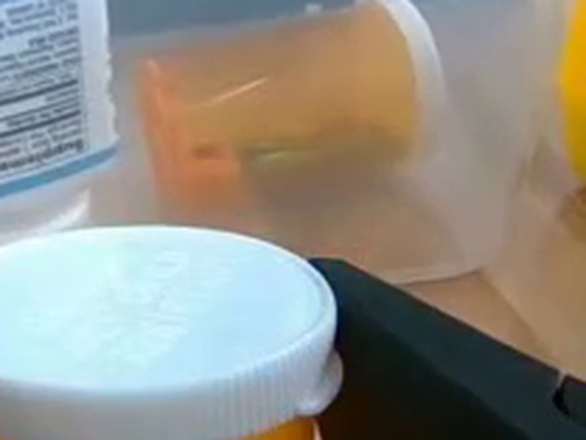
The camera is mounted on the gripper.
quick check: the point at x=49, y=360 or the point at x=183, y=124 closer to cam? Tell me briefly.
The point at x=49, y=360, I think.
Determine the distance from the point at x=88, y=348 to the point at x=175, y=127. A rough figure will do. Tell me briefly.
About 0.11 metres.
How far apart are the point at x=85, y=189 and the point at x=441, y=183 in real space, point to point? A rough figure will do. Tell me briefly.
roughly 0.08 metres
What's the depth of the point at x=175, y=127 in this frame? A rough figure will do. Answer in a sentence.
The depth is 0.20 metres.
